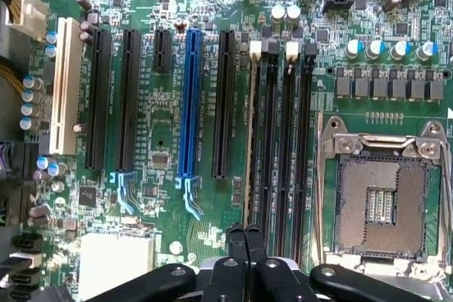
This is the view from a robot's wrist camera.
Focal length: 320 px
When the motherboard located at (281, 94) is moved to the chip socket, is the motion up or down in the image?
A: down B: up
A: down
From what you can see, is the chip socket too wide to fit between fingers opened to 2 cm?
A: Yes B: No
A: Yes
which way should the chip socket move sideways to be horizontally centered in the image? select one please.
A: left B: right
A: left
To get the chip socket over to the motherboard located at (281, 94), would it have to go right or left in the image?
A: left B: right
A: left
